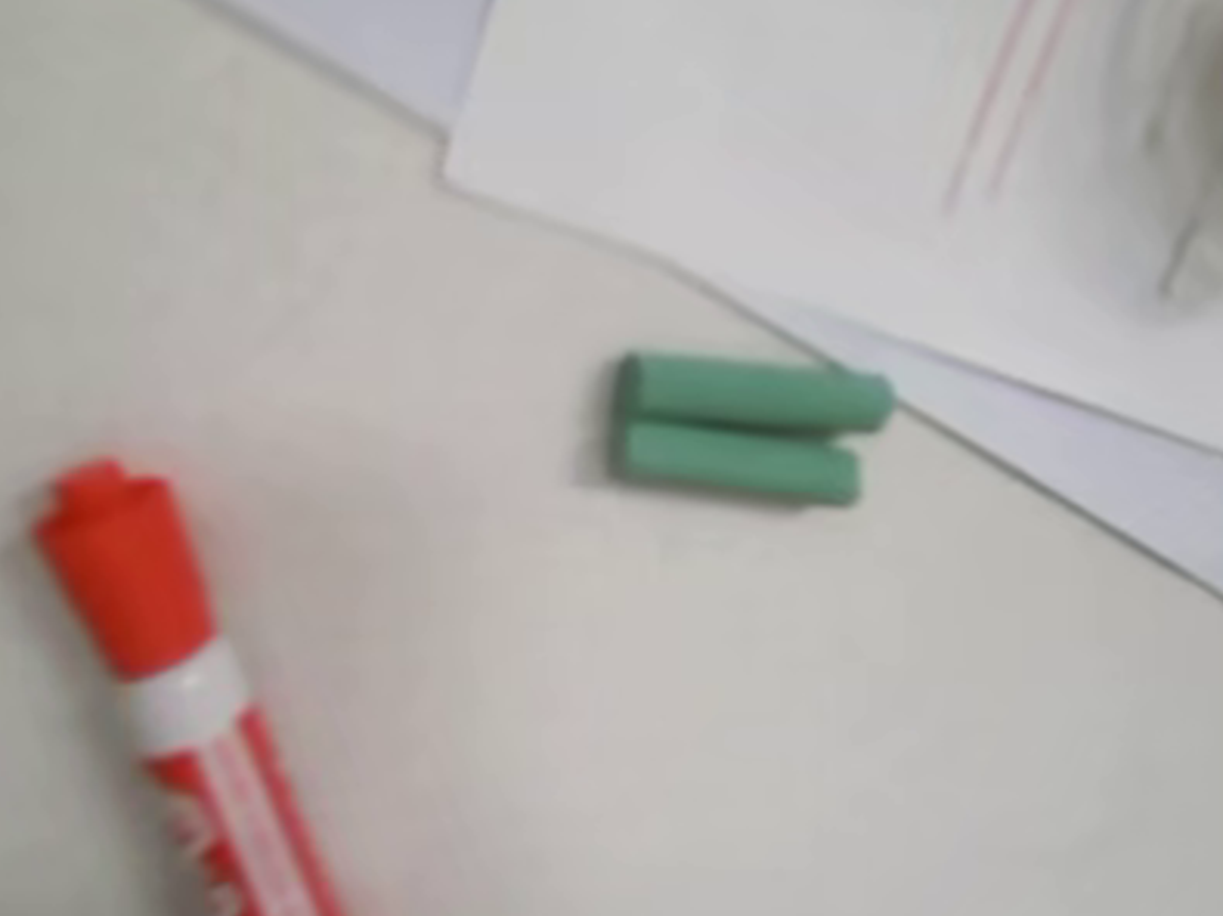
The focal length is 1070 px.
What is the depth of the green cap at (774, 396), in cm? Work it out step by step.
Physical size ≈ 4.5 cm
Edges: (619, 385), (894, 406)
Size in the image = √((894 − 619)² + (406 − 385)²) = 276 px
Distance from the camera = focal length × physical size / size in the image = 1070 × 4.5 / 276 = 17.4 cm
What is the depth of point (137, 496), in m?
0.149
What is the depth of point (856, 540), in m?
0.192
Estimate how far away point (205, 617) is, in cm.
15.6
